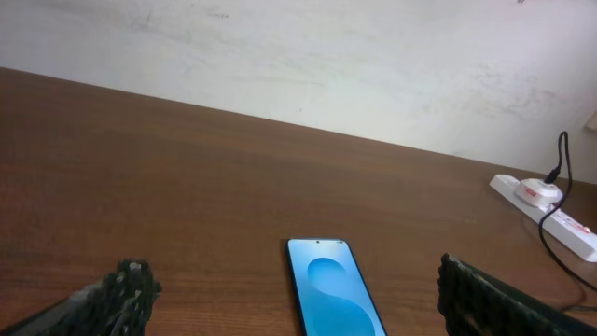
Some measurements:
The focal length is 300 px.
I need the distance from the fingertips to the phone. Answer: 8.3 inches
